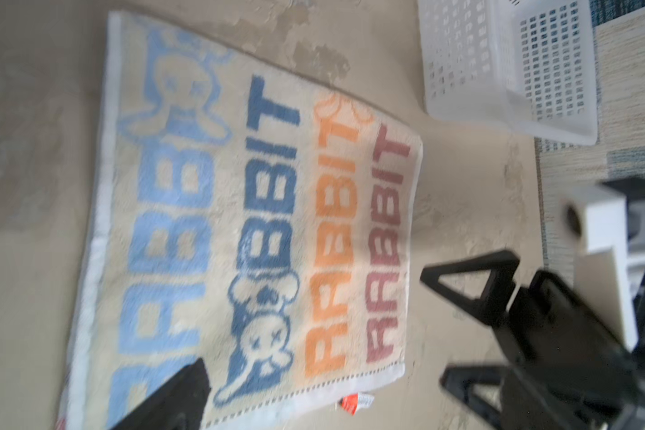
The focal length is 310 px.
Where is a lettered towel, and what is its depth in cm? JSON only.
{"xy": [246, 257], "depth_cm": 21.8}
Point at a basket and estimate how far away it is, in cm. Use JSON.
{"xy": [534, 51], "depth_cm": 52.0}
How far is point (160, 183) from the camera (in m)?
0.185
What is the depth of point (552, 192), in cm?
63.3
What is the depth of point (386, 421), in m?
0.299
